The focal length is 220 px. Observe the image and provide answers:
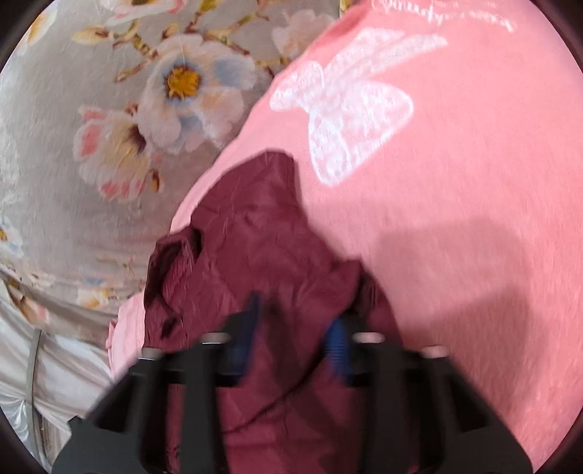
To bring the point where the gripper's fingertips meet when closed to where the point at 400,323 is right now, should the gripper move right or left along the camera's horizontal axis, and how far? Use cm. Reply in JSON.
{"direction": "right", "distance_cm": 5.4}

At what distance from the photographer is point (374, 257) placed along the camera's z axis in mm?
124

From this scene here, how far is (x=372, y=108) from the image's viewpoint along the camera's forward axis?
161 mm

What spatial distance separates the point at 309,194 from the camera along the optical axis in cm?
18.5

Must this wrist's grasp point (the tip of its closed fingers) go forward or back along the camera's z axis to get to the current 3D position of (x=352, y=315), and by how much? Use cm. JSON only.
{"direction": "back", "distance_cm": 3.2}

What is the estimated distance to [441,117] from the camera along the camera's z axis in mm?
111

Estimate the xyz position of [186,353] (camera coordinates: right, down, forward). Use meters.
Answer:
(-0.038, 0.042, 0.067)

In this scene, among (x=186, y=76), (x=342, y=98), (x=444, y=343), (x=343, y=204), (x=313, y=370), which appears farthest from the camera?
(x=186, y=76)

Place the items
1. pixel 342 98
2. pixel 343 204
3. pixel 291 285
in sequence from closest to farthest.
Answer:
pixel 291 285
pixel 343 204
pixel 342 98

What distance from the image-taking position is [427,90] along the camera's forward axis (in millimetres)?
123

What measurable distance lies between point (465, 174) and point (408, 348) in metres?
0.098

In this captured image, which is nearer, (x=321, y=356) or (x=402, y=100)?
(x=321, y=356)

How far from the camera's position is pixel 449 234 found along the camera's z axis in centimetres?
9.4

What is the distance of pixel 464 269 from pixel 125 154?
0.460 meters

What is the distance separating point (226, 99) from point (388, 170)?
1.084 feet

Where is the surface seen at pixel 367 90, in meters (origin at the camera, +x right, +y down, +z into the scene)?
(0.072, -0.140, 0.172)

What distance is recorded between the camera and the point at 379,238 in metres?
0.126

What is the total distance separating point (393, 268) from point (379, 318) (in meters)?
0.029

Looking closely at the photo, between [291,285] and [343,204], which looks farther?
[343,204]

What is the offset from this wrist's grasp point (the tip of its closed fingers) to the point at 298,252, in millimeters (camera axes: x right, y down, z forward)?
(3, -27, 4)

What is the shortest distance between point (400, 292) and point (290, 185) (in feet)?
0.396

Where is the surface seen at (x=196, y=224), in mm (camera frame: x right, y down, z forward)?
(-121, -16, 268)

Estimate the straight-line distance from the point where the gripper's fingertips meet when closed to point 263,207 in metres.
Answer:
0.075

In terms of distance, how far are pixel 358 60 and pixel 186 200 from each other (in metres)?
0.402

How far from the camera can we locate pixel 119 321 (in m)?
0.551

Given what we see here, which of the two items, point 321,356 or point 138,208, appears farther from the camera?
point 138,208

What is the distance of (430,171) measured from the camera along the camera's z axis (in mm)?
111
